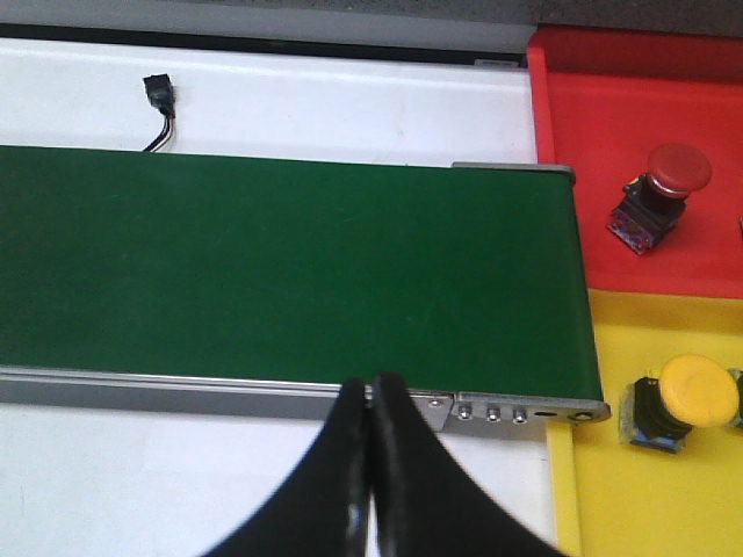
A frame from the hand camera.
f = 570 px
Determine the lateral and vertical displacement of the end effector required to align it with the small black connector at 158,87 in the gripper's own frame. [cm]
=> left 18.0 / up 4.1
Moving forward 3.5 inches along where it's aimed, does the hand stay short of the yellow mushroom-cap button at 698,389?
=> yep
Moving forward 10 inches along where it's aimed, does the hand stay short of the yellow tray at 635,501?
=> nope
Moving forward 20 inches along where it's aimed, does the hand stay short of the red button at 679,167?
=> nope
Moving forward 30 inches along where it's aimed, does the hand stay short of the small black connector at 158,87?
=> nope
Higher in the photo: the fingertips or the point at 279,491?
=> the fingertips
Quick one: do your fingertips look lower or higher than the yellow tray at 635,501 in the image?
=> higher
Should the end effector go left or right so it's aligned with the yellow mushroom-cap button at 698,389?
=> right
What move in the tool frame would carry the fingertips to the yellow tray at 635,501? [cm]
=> right 14.9 / down 17.2 / forward 16.5
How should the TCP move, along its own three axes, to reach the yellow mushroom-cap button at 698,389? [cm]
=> right 16.0 / down 8.8 / forward 15.1
